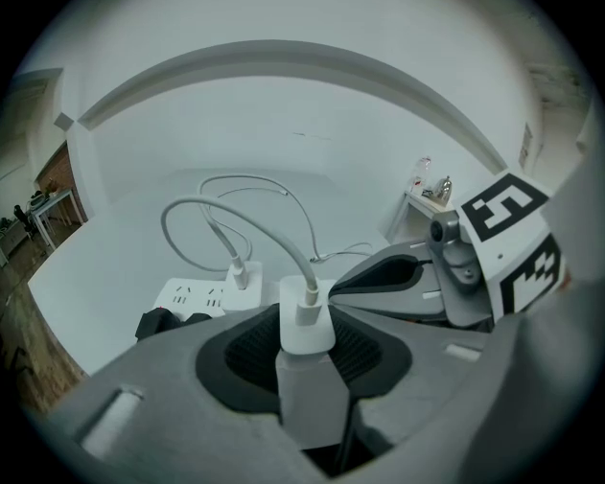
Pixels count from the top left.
### Work out whether the spot at pixel x=377, y=246 or the spot at pixel x=177, y=159 is the more distant one.
The spot at pixel x=177, y=159.

### What's the camera depth reading for the spot at pixel x=276, y=257 in inches?
Approximately 9.8 in.

### How far from the camera would you say the white table seen at x=313, y=178 is in inches?
Approximately 29.7 in.

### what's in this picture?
it's a fisheye view of a gripper holding a white plug-in charger with a cable over a white table.

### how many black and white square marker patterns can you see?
there are two of them.

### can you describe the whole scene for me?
a grey gripper with black pads is holding a white charger in front of a white table, and a second gripper with patterned markers reaches in from the right. a power strip with another white charger plugged in sits on the table, with pale cables looping above it. behind it all is a plain white wall, with some other furniture off to the sides.

### In terms of distance from the camera, does the power strip seen at x=193, y=297 exceed the white charger seen at x=305, y=326?
Yes.

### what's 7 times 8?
7 times 8 is 56.

